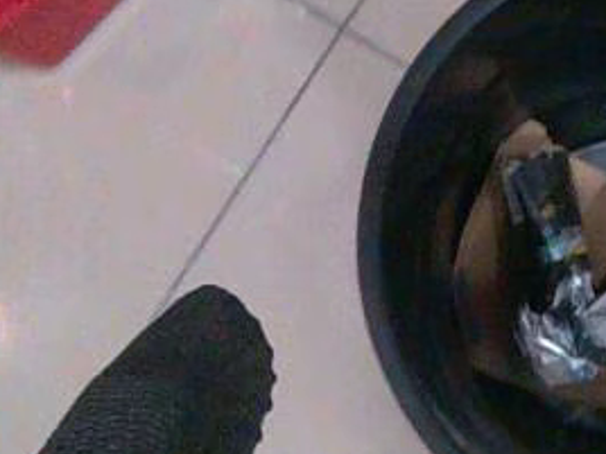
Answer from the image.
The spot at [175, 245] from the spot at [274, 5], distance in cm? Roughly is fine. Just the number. 19
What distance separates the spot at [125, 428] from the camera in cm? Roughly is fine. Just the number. 7
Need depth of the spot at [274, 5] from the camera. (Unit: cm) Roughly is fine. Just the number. 68
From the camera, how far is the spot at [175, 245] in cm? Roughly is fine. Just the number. 69
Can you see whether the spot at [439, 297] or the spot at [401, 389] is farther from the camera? spot at [439, 297]
